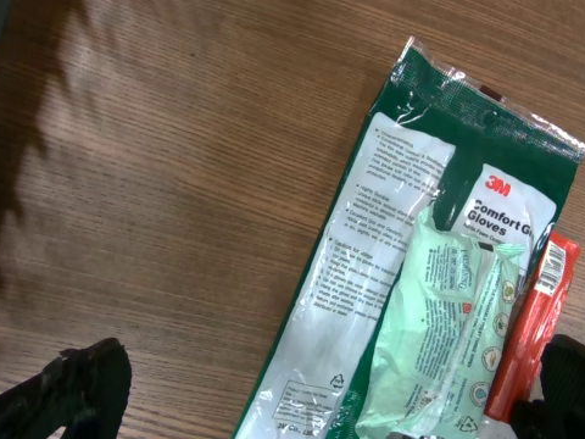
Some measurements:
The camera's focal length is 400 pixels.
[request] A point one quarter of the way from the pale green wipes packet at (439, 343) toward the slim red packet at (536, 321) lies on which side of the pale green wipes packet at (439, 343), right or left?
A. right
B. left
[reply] A. right
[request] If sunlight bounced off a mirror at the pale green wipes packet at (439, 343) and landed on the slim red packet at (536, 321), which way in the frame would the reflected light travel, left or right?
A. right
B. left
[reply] A. right
